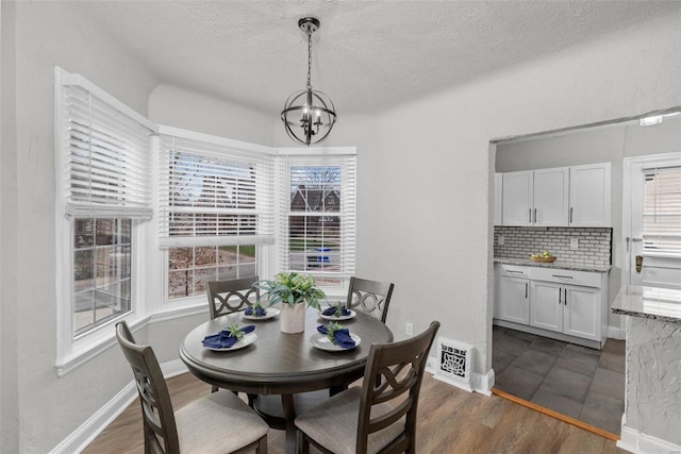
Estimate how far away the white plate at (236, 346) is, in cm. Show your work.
Edges: (205, 348), (257, 335)
True span ≈ 29.2 cm
Span in the image = √((257 − 205)² + (348 − 335)²) = 54 px
Focal length ≈ 330 px
Depth = focal length × true span / span in the image = 330 × 29.2 / 54 = 178.4 cm
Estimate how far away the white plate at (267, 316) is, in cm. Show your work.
Edges: (242, 317), (280, 312)
True span ≈ 27.5 cm
Span in the image = √((280 − 242)² + (317 − 312)²) = 38 px
Depth = focal length × true span / span in the image = 330 × 27.5 / 38 = 238.8 cm
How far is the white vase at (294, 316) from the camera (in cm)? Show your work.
Edges: (294, 304), (294, 334)
True span ≈ 18.8 cm
Span in the image = 334 − 304 = 30 px
Depth = focal length × true span / span in the image = 330 × 18.8 / 30 = 206.8 cm
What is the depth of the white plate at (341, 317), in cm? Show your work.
Edges: (321, 318), (356, 313)
True span ≈ 25.5 cm
Span in the image = √((356 − 321)² + (318 − 313)²) = 35 px
Depth = focal length × true span / span in the image = 330 × 25.5 / 35 = 240.4 cm
